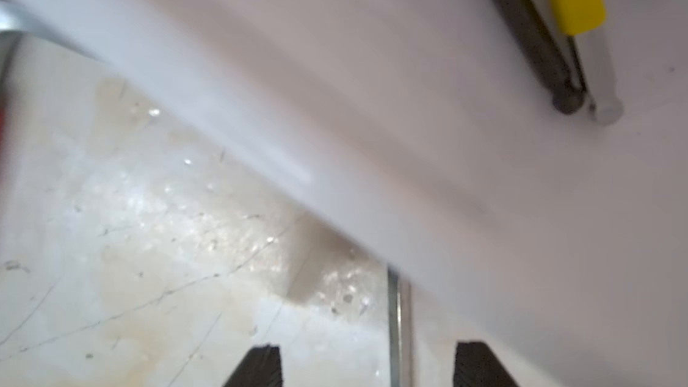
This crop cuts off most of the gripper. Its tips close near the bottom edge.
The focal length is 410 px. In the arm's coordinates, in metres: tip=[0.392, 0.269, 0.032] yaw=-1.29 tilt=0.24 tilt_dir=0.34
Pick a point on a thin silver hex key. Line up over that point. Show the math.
Thin silver hex key: at (397, 386)
Where the gripper would land: (363, 326)
Offset right in the image ≈ 0.010 m
Offset up in the image ≈ -0.020 m
Image right, in the arm's axes = (cos(yaw), sin(yaw)) = (cos(-1.29), sin(-1.29)) = (0.277, -0.961)
Image up, in the arm's axes = (-sin(yaw), cos(yaw)) = (0.961, 0.277)
Move = offset right × image right + offset up × image up = 0.010 × (0.277, -0.961) + (-0.020) × (0.961, 0.277) = (-0.016, -0.015) m
New position = tip + move = (0.392, 0.269) + (-0.016, -0.015) = (0.376, 0.254) m
Distance to move = √((-0.016)² + (-0.015)²) = 0.022 m
Lined up already (within 0.02 m)? 0.022 ≥ 0.02, so no
